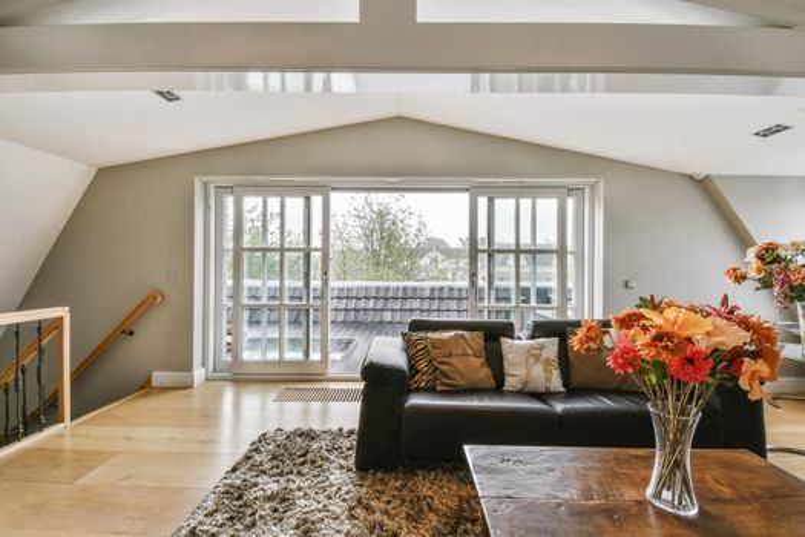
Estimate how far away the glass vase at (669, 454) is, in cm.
116.0
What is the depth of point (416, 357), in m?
2.576
